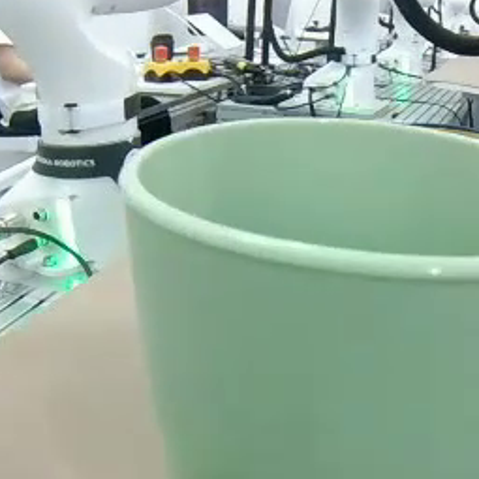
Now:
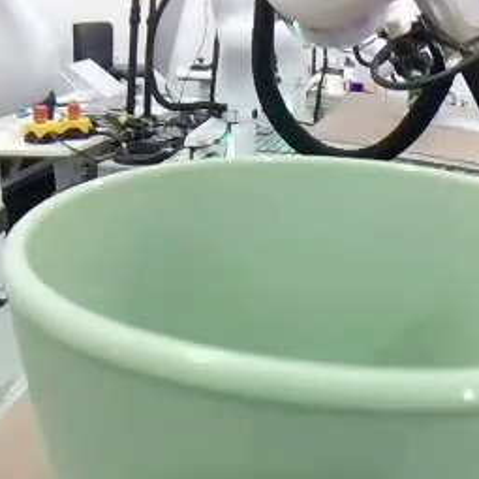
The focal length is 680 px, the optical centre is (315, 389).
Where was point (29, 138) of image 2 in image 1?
[149, 77]
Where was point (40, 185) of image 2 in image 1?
[156, 124]
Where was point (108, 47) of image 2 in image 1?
[223, 10]
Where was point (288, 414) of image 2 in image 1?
moved
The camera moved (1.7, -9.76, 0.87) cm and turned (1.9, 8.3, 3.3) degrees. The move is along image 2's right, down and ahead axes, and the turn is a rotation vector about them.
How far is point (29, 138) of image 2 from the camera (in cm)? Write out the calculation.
Same point in image 1: (149, 77)
Lens distortion: too large to triangulate
Estimated depth ≈ 167.9 cm
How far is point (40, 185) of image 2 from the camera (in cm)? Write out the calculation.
Same point in image 1: (156, 124)
Lens distortion: too large to triangulate
Estimated depth ≈ 198.8 cm
